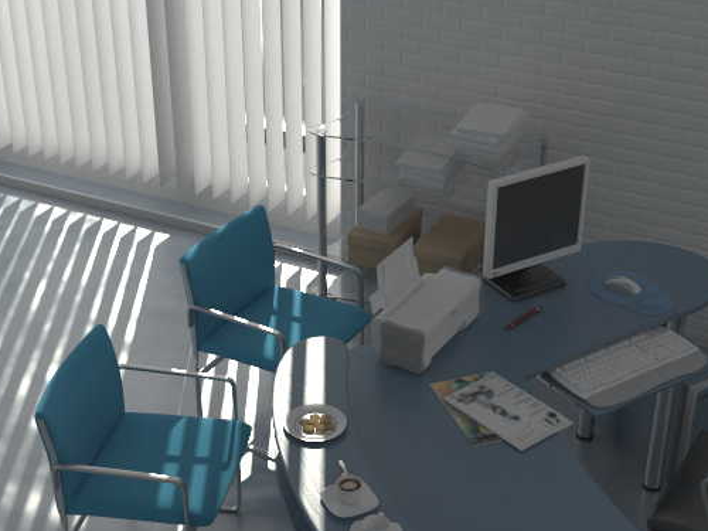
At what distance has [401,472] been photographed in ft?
10.6

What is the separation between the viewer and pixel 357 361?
367cm

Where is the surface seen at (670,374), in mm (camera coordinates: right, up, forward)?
(930, -321, 3724)

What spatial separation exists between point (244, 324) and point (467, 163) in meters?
1.07

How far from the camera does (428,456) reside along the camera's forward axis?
3287mm

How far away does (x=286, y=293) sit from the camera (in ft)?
15.5

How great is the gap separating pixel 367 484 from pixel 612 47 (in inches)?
93.7

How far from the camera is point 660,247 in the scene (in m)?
4.29

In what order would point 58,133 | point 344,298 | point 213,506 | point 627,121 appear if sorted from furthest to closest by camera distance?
1. point 58,133
2. point 344,298
3. point 627,121
4. point 213,506

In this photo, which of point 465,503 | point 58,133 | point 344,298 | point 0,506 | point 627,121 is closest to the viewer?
point 465,503

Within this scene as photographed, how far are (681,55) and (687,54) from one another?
21 millimetres

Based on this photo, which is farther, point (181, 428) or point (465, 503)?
point (181, 428)

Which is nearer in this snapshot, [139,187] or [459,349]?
[459,349]

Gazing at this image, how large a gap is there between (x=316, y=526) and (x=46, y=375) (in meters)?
2.38

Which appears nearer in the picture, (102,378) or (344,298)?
(102,378)

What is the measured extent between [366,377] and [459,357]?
294mm

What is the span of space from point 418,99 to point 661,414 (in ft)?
5.60

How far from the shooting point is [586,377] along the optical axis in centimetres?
369

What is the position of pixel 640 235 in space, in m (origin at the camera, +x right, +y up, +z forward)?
(1.13, 0.12, 5.00)

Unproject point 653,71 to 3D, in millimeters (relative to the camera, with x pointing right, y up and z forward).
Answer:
(1107, 718, 4676)

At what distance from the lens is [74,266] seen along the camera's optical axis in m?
5.69

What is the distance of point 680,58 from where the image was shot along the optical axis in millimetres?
4610

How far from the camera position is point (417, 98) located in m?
5.17
